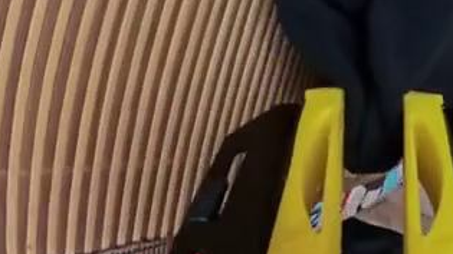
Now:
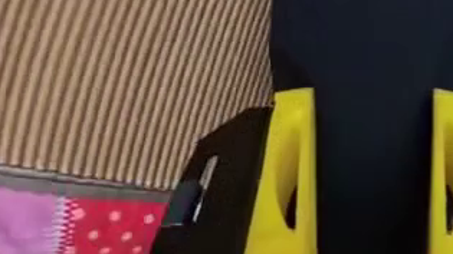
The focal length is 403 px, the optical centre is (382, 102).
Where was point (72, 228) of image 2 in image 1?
out of view
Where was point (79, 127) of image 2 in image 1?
[86, 183]
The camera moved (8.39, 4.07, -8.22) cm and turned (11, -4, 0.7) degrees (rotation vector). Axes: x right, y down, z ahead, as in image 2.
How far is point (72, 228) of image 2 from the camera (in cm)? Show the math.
In image 1: out of view, so can't triangulate
Estimated depth ≈ 21.1 cm
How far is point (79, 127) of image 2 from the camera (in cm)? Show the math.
In image 1: (86, 183)
Lens distortion: too large to triangulate
Estimated depth ≈ 20.6 cm
